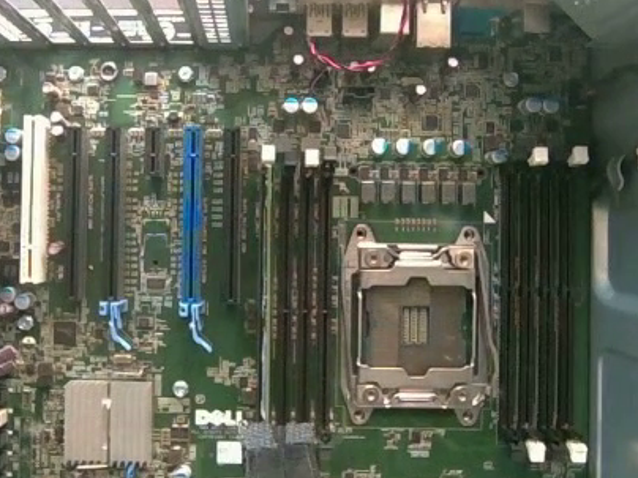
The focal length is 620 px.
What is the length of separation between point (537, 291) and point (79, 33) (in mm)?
270

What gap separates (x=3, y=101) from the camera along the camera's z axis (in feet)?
1.02

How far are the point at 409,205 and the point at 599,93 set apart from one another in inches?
4.39

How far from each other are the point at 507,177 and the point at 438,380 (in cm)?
11.1

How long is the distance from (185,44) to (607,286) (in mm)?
250

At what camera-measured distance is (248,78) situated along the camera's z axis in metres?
0.33

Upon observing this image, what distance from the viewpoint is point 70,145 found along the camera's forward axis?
306 millimetres

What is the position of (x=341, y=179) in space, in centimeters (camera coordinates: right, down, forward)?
(1.1, -3.2, 33.1)

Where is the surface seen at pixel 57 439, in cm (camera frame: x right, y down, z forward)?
(-13.8, 10.6, 31.7)

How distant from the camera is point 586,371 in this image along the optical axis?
1.132 feet

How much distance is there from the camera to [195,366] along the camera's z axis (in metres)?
0.33

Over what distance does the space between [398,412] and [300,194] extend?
125 mm

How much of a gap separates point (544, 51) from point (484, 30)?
0.04 meters

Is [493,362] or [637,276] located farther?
[493,362]

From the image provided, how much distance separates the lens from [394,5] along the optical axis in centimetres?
30.3

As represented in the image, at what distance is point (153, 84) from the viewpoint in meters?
0.32

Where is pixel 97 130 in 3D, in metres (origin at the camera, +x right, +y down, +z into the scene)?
(-0.118, -0.058, 0.317)

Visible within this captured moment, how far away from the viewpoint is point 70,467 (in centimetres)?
31.6

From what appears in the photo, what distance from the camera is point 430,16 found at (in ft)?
0.99
